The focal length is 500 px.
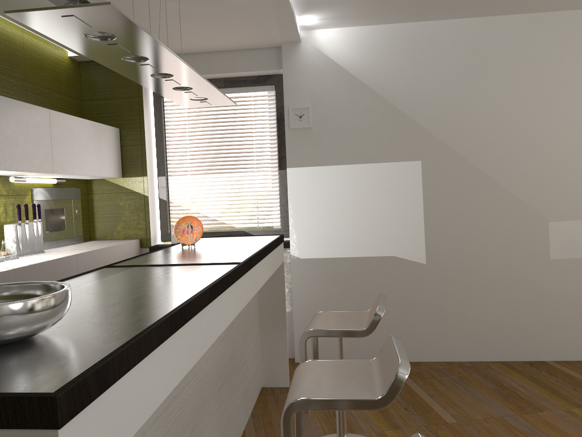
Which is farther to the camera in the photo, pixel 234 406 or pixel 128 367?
pixel 234 406

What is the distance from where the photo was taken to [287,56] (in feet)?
13.6

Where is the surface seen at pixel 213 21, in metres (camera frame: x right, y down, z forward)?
(-0.55, -1.39, 3.56)

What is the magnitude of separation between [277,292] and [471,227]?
5.45ft

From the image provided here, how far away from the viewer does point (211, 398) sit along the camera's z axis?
2.40m

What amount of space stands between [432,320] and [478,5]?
2.45 metres

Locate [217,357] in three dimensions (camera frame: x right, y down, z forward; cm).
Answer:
(-37, 69, 253)

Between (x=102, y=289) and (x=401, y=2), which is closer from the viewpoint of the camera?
(x=102, y=289)

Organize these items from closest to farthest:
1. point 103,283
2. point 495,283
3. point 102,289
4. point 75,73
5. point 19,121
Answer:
point 102,289
point 103,283
point 19,121
point 495,283
point 75,73

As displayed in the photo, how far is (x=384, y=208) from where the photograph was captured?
4128 millimetres

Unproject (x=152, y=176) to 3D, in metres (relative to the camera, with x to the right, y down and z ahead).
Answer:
(-1.25, -0.38, 4.56)

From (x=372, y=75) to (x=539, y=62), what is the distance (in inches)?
50.9

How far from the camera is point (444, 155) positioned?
406cm

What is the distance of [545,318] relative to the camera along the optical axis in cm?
404

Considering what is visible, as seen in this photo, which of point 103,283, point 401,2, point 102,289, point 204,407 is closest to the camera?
point 102,289

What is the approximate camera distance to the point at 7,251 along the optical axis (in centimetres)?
321

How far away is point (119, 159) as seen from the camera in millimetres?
4395

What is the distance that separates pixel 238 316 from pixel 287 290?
135 cm

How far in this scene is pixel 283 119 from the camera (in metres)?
4.44

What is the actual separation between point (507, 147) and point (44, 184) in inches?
142

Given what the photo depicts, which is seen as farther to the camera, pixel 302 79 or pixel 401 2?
pixel 302 79

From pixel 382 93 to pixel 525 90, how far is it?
3.63 feet

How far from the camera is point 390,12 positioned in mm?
3786
